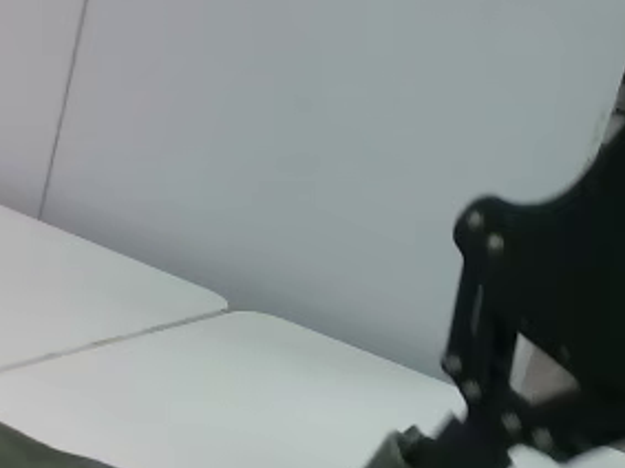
### Tell me the depth offset from the spot at [193, 413] to the spot at [160, 204]. Tell me briefly.
Looks like 0.29 metres.

### Quick one: depth of the spot at [126, 16]? Tell me briefly.
Looks like 0.99 metres.

### the depth at the spot at [45, 206]? Tell me briefly.
About 1.03 metres.

### Looking at this photo, what's the depth of the spot at [493, 140]? Tell me briefly.
0.89 metres or so.

### Work out how far the spot at [239, 122] is from the camera's viewpoint. Answer in a sentence.
I'd say 0.96 metres.

### depth of the spot at [429, 290]
Answer in a sentence.
I'd say 0.92 metres.

